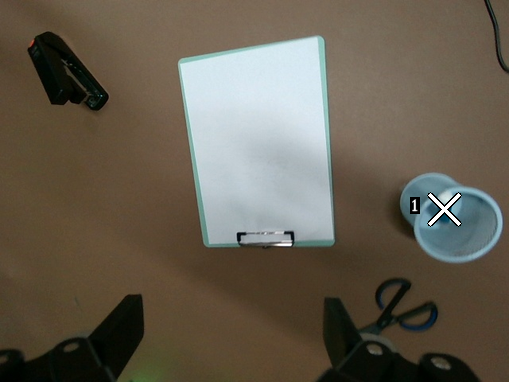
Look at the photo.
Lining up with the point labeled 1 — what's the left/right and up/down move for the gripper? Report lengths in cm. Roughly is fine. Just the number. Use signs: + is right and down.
23, -2
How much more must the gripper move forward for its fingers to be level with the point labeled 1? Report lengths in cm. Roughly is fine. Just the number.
19
